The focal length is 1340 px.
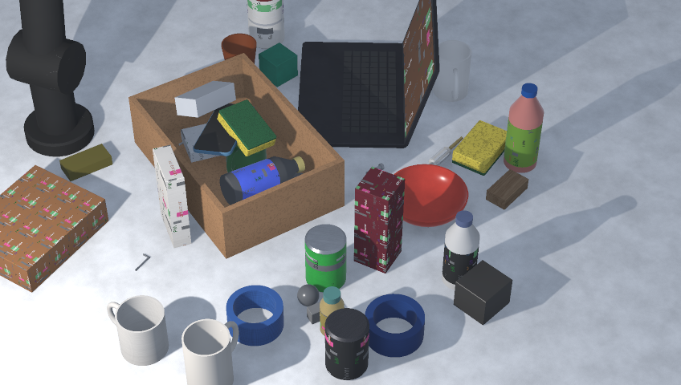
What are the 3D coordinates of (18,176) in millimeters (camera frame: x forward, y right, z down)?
(2643, -633, -31)

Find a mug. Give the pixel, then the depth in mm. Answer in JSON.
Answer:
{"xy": [140, 329], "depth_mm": 2361}

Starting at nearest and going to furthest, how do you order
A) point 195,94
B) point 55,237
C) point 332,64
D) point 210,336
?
point 210,336 → point 55,237 → point 195,94 → point 332,64

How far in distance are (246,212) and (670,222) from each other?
2.649ft

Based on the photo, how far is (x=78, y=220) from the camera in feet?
8.110

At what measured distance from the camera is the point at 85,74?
286.8 cm

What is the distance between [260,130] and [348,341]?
21.11 inches

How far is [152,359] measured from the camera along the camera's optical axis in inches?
90.65

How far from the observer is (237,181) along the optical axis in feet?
8.204

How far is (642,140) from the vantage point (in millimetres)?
2724

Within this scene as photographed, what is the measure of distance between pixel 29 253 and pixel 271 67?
687mm

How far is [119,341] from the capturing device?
2.306 m

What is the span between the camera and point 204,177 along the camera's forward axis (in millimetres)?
2638

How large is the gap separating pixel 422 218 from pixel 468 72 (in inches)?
15.20

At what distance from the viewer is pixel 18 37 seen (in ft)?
8.420

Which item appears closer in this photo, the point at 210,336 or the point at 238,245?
the point at 210,336

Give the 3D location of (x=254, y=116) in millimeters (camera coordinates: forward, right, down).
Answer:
(2585, -166, -146)
